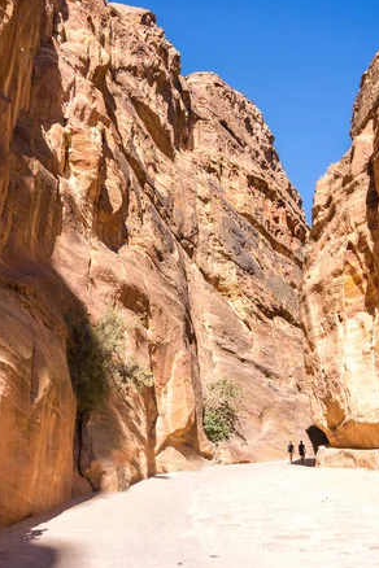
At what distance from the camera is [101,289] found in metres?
18.2

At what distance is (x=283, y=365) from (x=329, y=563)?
119ft

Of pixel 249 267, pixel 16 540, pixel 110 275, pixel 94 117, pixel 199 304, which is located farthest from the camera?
pixel 249 267

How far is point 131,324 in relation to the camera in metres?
19.0

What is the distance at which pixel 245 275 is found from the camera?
4184 centimetres

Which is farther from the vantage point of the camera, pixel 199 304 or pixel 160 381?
pixel 199 304

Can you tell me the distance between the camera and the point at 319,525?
743 centimetres

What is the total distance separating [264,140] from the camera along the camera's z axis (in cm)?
6493

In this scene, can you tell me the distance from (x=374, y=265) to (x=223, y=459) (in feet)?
52.3

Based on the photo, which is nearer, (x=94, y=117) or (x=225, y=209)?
(x=94, y=117)

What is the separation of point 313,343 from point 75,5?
2094 cm

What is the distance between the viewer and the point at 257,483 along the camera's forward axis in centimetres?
1408

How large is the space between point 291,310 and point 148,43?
27004 millimetres

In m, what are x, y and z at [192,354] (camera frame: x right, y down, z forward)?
(0.16, 3.85, 27.19)

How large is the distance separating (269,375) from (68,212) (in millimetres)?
24516

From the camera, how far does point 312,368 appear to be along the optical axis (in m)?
21.8

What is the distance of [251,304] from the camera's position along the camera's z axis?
40851 mm

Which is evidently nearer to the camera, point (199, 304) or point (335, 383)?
point (335, 383)

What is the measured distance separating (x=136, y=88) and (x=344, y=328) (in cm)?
2524

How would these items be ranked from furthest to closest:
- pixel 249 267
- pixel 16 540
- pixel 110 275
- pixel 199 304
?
1. pixel 249 267
2. pixel 199 304
3. pixel 110 275
4. pixel 16 540

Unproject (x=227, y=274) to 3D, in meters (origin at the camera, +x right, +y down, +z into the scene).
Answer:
(3.07, -0.80, 40.48)

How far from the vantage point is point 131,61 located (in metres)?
38.1

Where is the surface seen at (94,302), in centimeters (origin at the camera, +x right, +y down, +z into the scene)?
(-333, 65, 1721)
